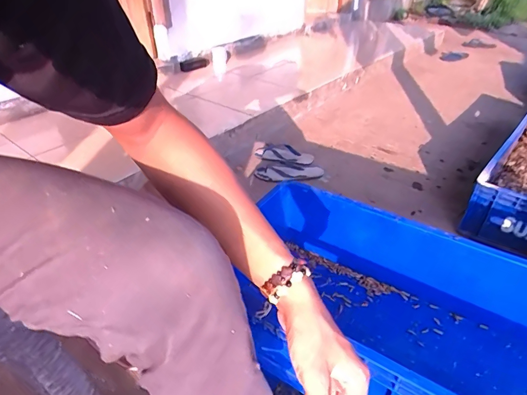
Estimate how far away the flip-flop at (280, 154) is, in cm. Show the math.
Edges: (255, 150), (314, 158)
Physical span ≈ 25.0 cm
Apparent span = sqrt((314 - 255)^2 + (158 - 150)^2) = 60 px
Focal length ≈ 380 px
Distance from the camera = focal length * physical span / apparent span = 380 * 25.0 / 60 = 158.3 cm
